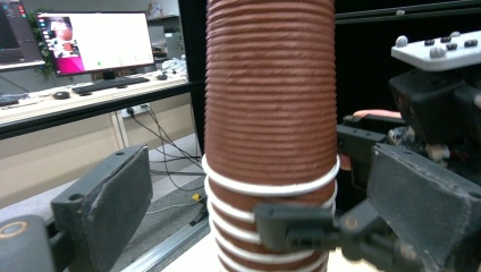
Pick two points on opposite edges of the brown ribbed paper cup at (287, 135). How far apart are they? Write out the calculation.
Real size ≈ 7.2 cm
Opposite edges: (205, 135), (335, 135)
Apparent size = 335 - 205 = 130 px
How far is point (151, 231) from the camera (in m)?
1.391
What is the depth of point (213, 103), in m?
0.132
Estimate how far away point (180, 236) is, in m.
1.323
